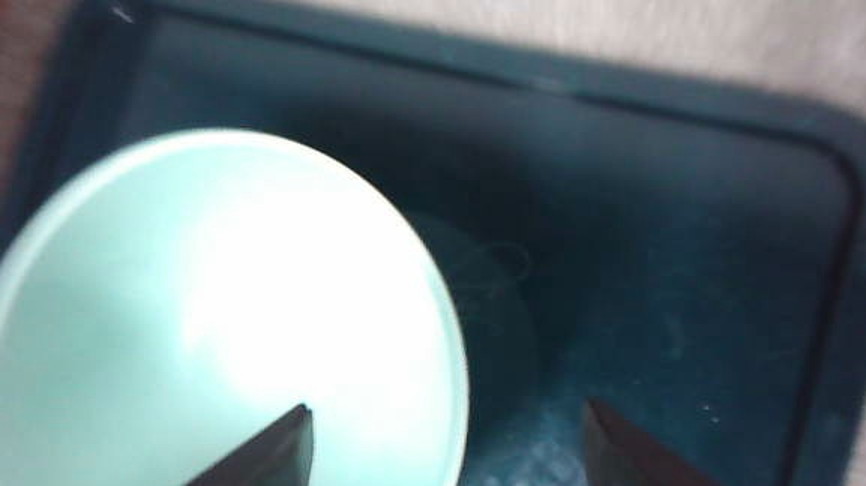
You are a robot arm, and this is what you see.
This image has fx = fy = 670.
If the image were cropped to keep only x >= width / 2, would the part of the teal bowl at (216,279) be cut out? yes
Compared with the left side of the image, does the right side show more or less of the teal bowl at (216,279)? less
